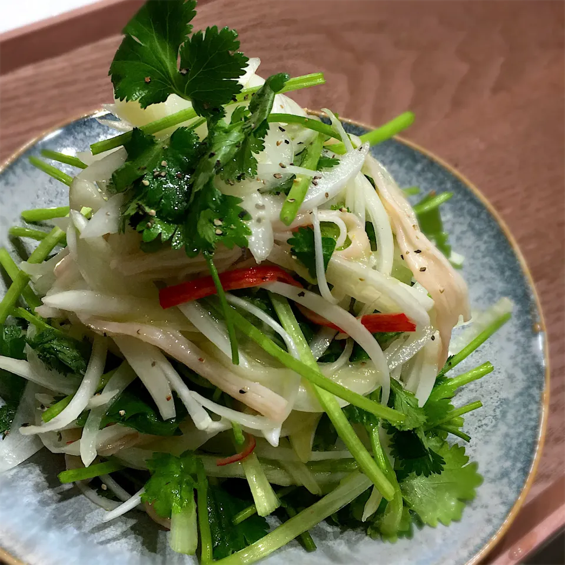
Query: Judge whether the shredded chicken near (423,259) lies more than 20 centimetres away from the camera. Return a boolean.
Result: true
Query: Estimate the real-world distance between the cilantro leaf near (143,412) and the sliced red chili near (226,281). A rough figure will do. Reply in plain English.
Result: 5 centimetres or so.
Query: how far away is the cilantro leaf near (143,412) from the camera in this shot
A rough figure will do. Reply in plain English.
Result: It's 23 centimetres away.
Query: Please tell me the depth of the cilantro stem near (192,115) as seen from the camera. A rough figure will do. Reply in plain English.
Result: Approximately 23 centimetres.
Query: Find the depth of the sliced red chili near (226,281). A rough figure will do. Reply in plain English.
Result: It's 22 centimetres away.
Query: please estimate depth for the green leafy garnish near (442,487)
A rough figure will do. Reply in plain English.
Result: I'd estimate 26 centimetres.
